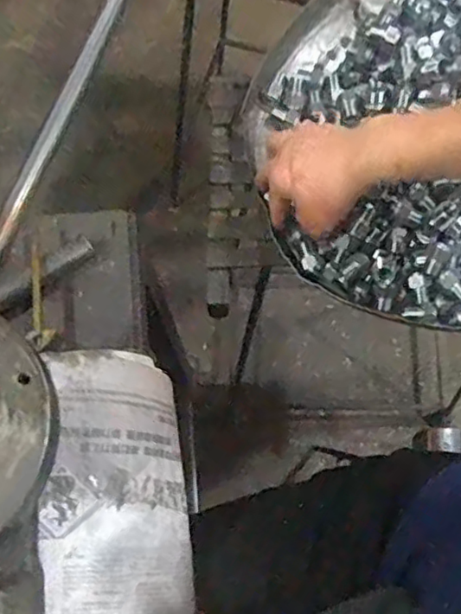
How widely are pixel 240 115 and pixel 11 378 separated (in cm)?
39.4

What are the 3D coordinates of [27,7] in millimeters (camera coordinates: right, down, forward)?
(-487, -716, 1641)

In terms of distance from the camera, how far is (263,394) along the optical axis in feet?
4.139

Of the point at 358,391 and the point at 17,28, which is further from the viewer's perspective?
the point at 17,28

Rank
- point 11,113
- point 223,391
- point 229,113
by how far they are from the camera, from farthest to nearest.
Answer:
point 11,113
point 223,391
point 229,113

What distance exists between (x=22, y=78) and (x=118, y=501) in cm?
135.7

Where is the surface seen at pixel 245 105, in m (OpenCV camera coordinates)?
(0.017, -0.208, 0.677)

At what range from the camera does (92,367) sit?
0.536 meters

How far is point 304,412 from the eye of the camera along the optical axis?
126.6 centimetres

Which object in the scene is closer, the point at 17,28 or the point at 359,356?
the point at 359,356

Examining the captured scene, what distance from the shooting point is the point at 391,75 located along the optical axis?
1.976ft

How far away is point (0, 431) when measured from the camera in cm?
40.5

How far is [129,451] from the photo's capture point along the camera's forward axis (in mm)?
522

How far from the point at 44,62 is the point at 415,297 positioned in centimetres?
134.7

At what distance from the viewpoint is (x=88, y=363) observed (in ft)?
1.756

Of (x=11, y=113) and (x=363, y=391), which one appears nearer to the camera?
(x=363, y=391)

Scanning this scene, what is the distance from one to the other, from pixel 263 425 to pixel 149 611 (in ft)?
2.536

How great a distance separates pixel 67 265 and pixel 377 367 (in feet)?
2.879

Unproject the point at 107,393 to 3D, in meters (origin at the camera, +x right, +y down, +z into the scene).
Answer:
(-0.105, 0.076, 0.533)

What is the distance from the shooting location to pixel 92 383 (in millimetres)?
531

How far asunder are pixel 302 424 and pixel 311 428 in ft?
0.075

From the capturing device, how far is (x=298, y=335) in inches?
51.68

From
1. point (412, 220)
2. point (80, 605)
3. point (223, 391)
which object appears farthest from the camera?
point (223, 391)
